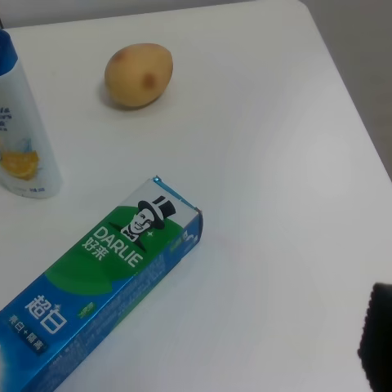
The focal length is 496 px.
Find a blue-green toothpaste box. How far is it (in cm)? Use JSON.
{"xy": [86, 301], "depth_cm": 36.5}
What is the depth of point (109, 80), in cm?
52.0
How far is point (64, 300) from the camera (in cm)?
36.7
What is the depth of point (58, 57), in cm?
60.7
